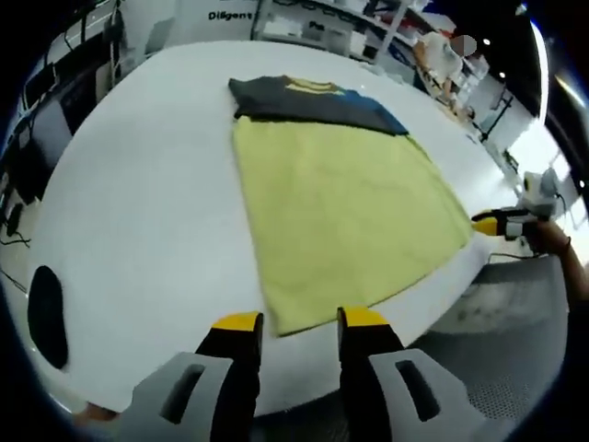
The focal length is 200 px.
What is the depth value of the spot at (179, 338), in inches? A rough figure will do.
4in

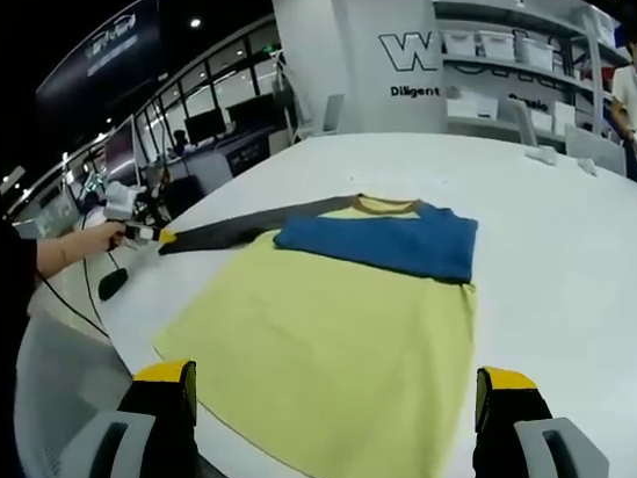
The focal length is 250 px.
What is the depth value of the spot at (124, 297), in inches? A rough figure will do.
15in

